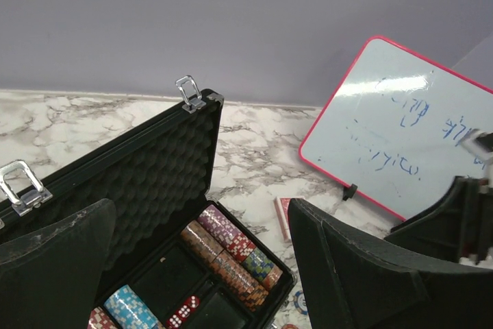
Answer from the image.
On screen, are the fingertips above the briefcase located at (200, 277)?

Yes.

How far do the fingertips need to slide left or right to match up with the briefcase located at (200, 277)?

Left by 1.8cm.

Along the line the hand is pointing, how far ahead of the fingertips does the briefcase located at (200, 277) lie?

Around 8.9cm.

